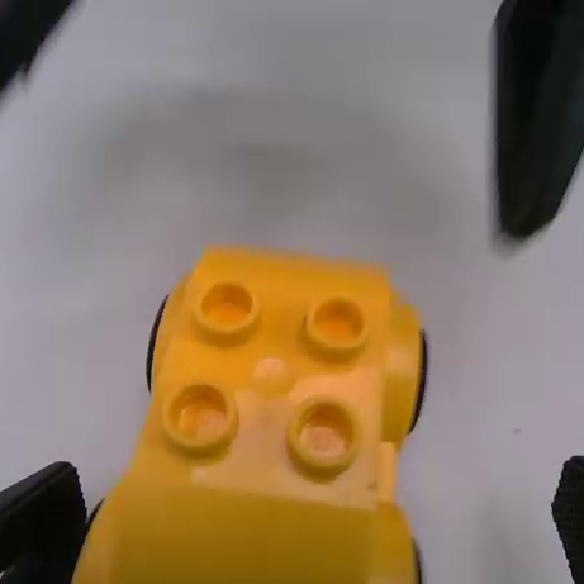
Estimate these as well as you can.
To line the gripper up with the yellow block, it needs to move 0.9 cm to the left.
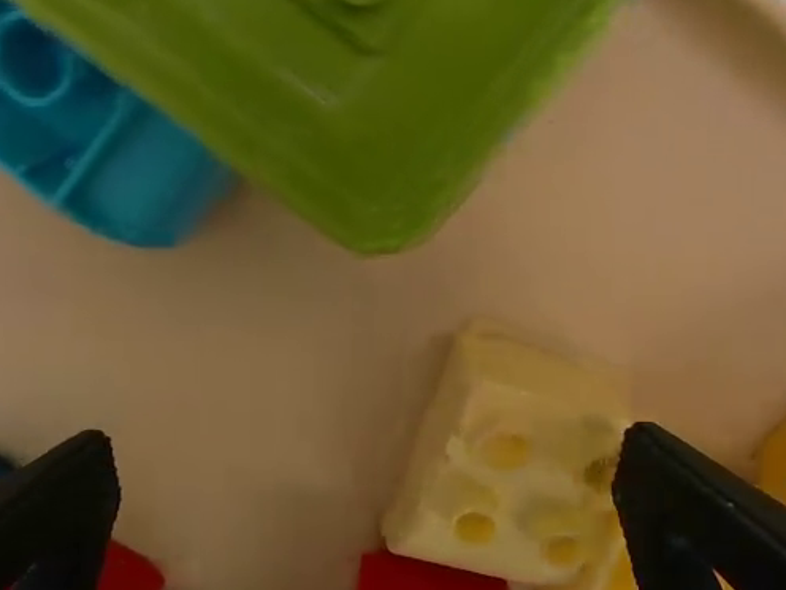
To line the gripper up with the blue block seen at 75,135, it needs to move 4.6 cm to the left.
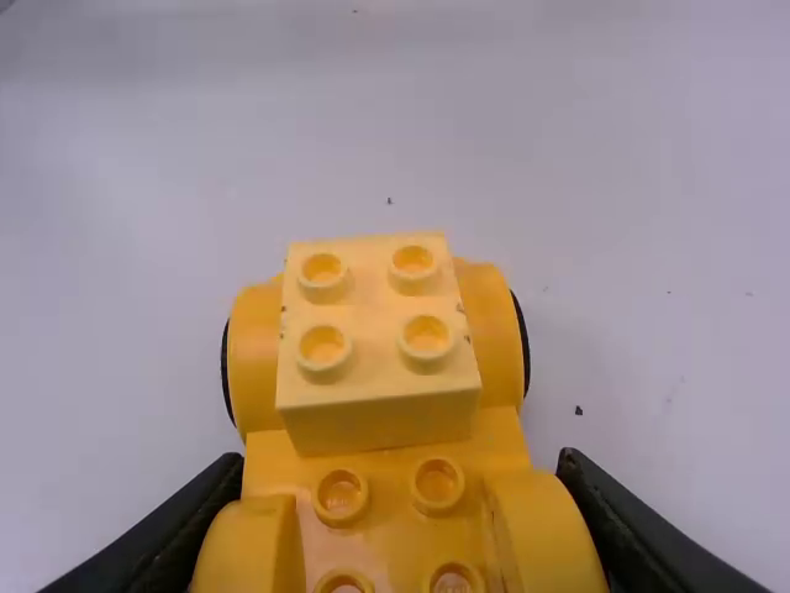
To line the gripper up with the yellow block seen at 377,365, it needs to move 0.4 cm to the left.
